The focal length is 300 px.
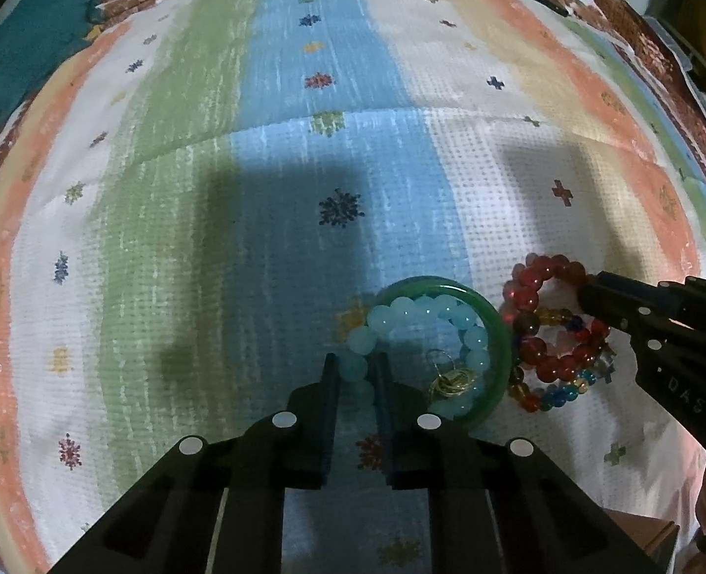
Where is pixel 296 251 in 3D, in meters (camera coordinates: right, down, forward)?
(-0.027, -0.017, 0.142)

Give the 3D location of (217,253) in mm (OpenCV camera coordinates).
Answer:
(-67, -17, 138)

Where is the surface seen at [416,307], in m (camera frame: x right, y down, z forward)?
(0.027, 0.009, 0.128)

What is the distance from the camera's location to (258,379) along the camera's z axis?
0.405ft

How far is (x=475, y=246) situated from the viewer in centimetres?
14.3

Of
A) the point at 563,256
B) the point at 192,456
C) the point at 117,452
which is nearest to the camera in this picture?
the point at 192,456

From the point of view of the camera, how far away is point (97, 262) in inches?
5.17

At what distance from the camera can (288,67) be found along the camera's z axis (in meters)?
0.181

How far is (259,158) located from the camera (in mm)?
154

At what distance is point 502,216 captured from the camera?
0.148 m

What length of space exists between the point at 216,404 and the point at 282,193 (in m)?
0.108

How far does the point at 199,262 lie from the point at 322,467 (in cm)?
11.4

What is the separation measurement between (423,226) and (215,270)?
0.341 ft

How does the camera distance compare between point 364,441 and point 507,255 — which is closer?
point 364,441

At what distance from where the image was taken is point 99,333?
0.121 metres

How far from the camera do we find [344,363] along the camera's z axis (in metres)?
0.121

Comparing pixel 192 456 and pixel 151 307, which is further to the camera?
pixel 151 307

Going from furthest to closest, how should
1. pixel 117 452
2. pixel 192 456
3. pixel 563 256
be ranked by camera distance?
1. pixel 563 256
2. pixel 117 452
3. pixel 192 456

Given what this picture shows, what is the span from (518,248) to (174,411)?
0.190 metres

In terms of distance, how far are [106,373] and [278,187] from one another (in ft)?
0.450

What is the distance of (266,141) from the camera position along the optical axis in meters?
0.157

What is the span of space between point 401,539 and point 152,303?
16.8 cm

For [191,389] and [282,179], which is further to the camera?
[282,179]
